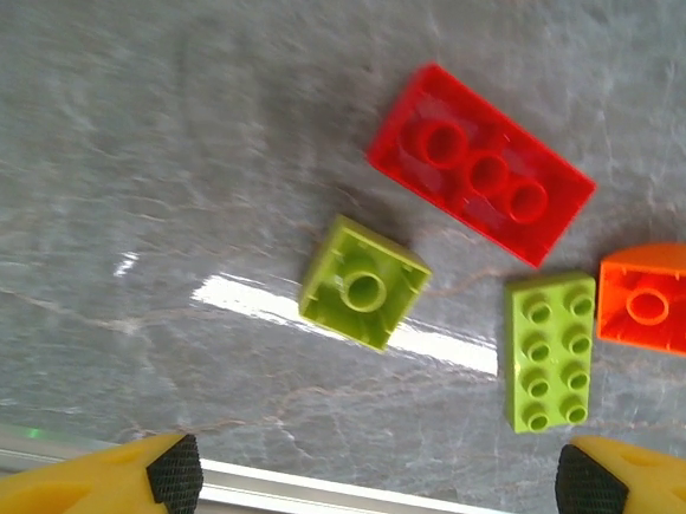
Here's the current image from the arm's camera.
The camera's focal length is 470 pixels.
(1) Where the orange lego at column 653, row 284 currently is, that's where the green block at column 550, row 310 should go; what's the move in the camera's left/right, up/down and forward/back directions? (in cm)
Solution: 3.4 centimetres to the right, 0.9 centimetres up and 0.7 centimetres back
(2) Does the green block at column 550, row 310 have a width above 5 centimetres? Write 1 for yes and 0 for no.
Solution: 0
(3) Is the 1 centimetre opening of the gripper too small for the small red block at column 445, row 144? Write 1 for yes and 0 for no.
Solution: 1
